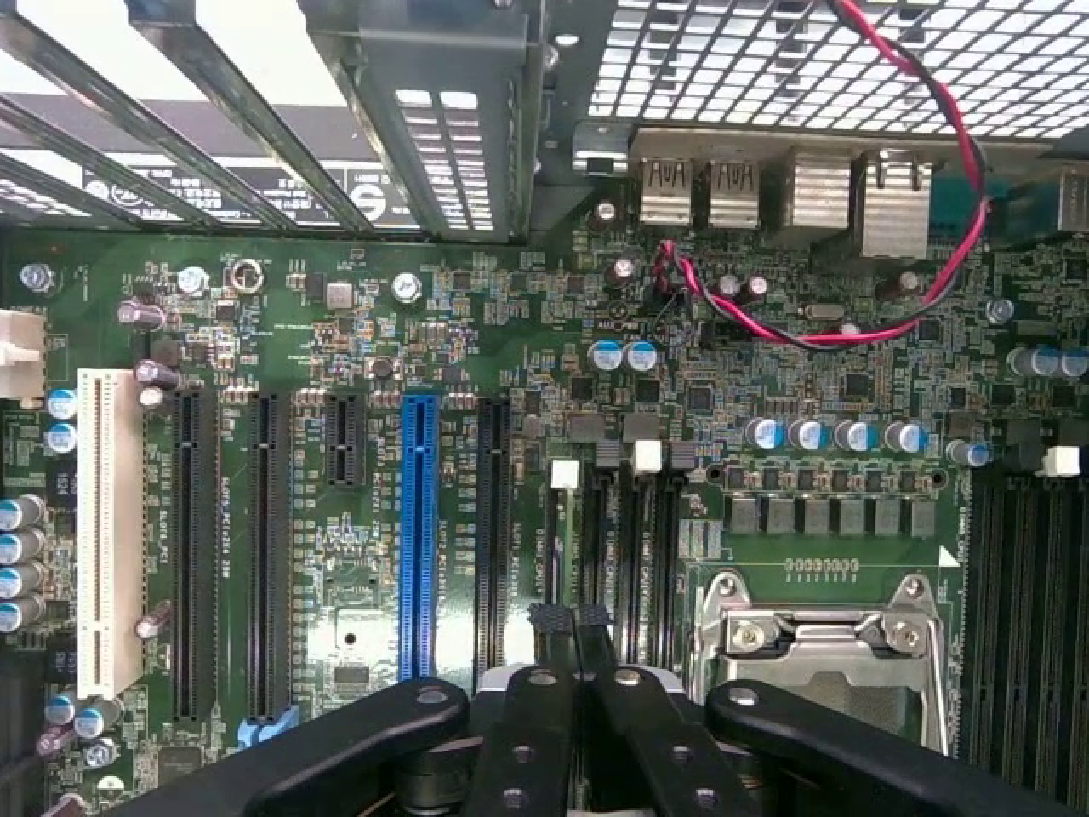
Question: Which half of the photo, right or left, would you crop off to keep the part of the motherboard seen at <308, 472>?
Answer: right

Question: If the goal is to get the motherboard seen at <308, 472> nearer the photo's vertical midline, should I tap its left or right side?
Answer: left

